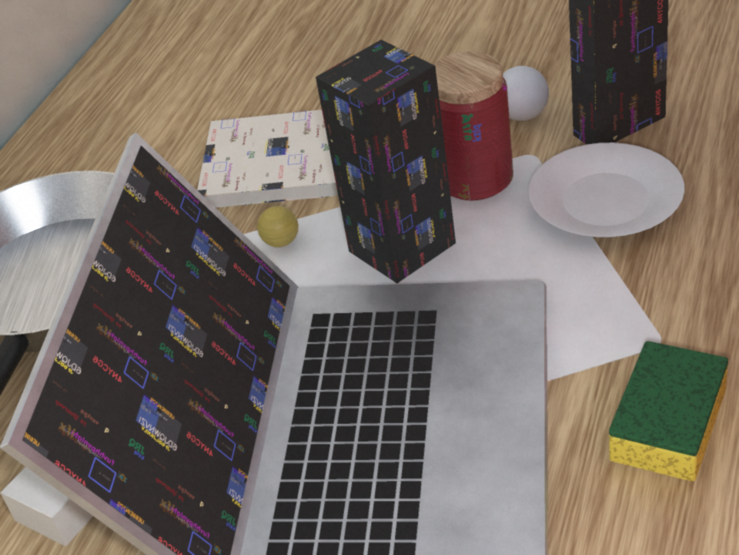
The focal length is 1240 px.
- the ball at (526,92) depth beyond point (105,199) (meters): 0.29
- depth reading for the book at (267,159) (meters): 1.29
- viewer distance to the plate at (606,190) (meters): 1.20
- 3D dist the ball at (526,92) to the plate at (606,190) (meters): 0.14
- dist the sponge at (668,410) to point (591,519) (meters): 0.10
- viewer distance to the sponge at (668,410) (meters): 0.94
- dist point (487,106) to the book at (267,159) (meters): 0.26
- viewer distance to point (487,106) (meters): 1.15
